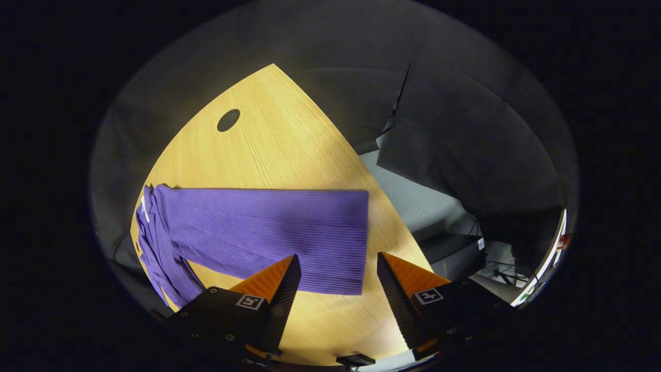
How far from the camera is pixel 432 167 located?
74.9 cm

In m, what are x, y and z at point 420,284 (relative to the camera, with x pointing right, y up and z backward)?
(0.056, -0.068, -0.079)

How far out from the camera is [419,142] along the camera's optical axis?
2.139ft

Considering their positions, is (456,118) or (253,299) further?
(456,118)

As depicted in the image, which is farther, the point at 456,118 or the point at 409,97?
the point at 409,97

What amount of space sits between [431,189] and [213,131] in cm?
107.4

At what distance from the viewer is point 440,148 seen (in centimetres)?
56.5

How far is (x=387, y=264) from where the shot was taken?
11.7 centimetres

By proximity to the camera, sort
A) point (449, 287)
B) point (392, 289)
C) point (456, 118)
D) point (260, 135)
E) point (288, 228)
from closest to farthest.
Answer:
point (449, 287), point (392, 289), point (288, 228), point (260, 135), point (456, 118)

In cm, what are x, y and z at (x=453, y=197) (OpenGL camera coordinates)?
(76.7, -5.0, -84.8)

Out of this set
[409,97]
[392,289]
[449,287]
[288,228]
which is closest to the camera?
[449,287]

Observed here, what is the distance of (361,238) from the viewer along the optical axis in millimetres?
170

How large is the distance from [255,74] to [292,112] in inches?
8.10

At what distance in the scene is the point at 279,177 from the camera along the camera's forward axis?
0.20 m

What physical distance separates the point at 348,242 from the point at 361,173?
89mm

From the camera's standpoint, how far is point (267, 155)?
8.10 inches

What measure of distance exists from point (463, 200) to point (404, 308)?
98.5 centimetres

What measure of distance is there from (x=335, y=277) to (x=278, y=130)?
227 mm

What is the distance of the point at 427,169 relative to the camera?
2.563 feet

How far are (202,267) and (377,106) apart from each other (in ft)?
2.32

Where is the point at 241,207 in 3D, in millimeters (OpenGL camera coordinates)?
(-119, -27, -196)

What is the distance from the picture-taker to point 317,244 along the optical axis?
17.6 cm

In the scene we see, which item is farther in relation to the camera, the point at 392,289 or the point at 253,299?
the point at 392,289
